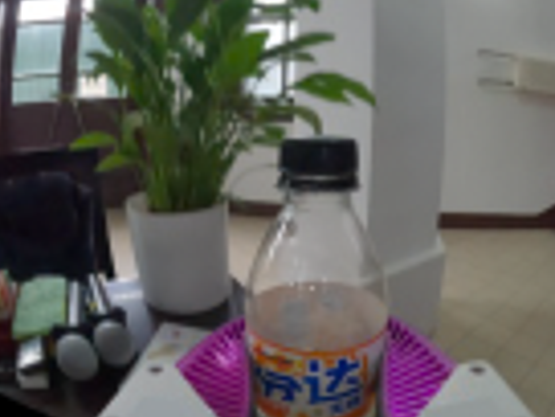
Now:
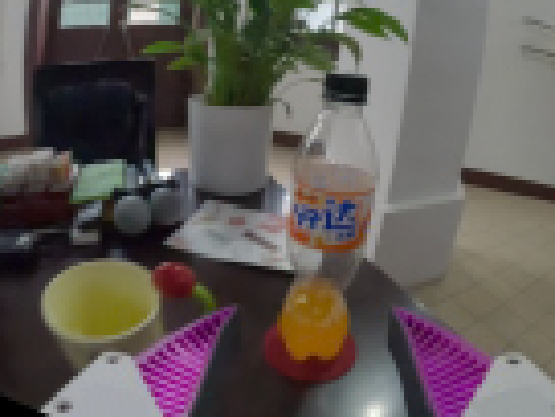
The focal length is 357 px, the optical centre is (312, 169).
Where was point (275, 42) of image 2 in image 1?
[219, 126]
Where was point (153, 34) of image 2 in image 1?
[101, 110]
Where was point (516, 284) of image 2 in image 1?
[510, 324]
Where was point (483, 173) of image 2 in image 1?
[458, 215]
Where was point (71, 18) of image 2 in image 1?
[22, 94]
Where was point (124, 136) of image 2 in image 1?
[72, 235]
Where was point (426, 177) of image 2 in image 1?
[403, 238]
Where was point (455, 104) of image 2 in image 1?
[423, 156]
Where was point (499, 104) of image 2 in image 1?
[463, 142]
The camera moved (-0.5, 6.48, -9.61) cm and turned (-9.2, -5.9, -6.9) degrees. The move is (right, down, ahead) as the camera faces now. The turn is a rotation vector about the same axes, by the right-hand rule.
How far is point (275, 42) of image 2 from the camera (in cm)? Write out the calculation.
In image 1: (219, 126)
Lens distortion: too large to triangulate
Depth ≈ 61.5 cm
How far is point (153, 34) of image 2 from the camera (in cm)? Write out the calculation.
In image 1: (101, 110)
Lens distortion: too large to triangulate
Depth ≈ 316.4 cm
